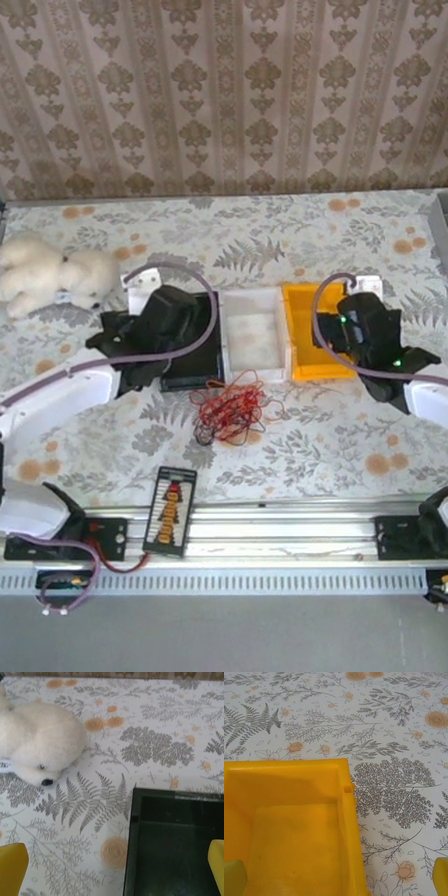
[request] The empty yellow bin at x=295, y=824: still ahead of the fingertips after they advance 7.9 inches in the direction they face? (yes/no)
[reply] No
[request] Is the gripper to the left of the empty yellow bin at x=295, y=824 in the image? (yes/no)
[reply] No
